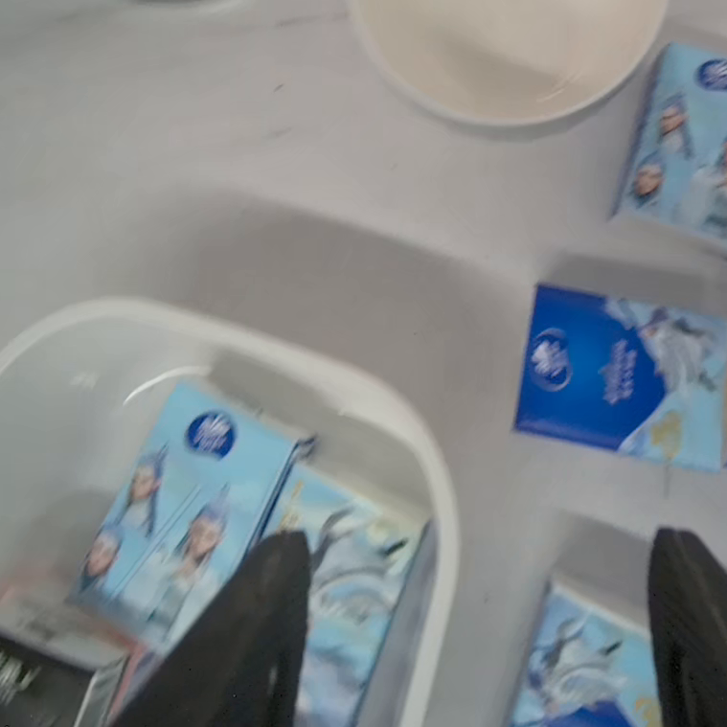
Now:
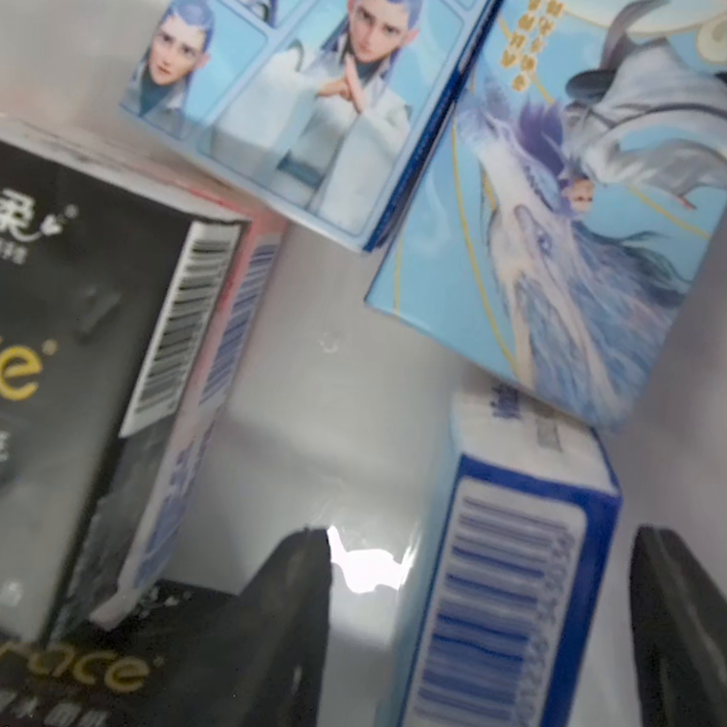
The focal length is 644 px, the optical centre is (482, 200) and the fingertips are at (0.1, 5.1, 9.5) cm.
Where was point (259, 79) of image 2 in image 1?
[142, 568]
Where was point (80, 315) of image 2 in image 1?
out of view
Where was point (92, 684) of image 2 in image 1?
out of view
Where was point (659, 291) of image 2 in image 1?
[348, 681]
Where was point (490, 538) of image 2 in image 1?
out of view
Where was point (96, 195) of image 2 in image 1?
[50, 661]
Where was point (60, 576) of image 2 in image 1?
out of view
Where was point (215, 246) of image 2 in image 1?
[106, 680]
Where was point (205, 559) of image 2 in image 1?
out of view
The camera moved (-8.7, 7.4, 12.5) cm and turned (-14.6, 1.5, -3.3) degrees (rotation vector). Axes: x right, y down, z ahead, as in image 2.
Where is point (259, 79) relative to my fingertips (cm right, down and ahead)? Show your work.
Same point in image 1: (142, 568)
Lens distortion: small, but non-square pixels can throw off triangulation
Depth by eye ~ 12.0 cm
Right of the camera ~ -4.2 cm
Down from the camera ~ -2.1 cm
Offset = (right, down, depth) - fingertips = (-4.2, -2.1, 12.0) - (0.1, 5.1, 9.5) = (-4.3, -7.2, 2.5) cm
Would closing now pinch that exact spot? no
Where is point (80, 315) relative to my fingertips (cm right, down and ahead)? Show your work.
Same point in image 1: out of view, so can't triangulate
Depth by eye ~ 10.0 cm
Right of the camera = (x - centre x) * depth / focal length = (80 - 482) * 10.0 / 644 = -6.2 cm
Down from the camera = (y - centre y) * depth / focal length = (315 - 200) * 10.0 / 644 = 1.8 cm
Offset = (right, down, depth) - fingertips = (-6.2, 1.8, 10.0) - (0.1, 5.1, 9.5) = (-6.3, -3.3, 0.5) cm
Would closing now pinch that exact spot? no
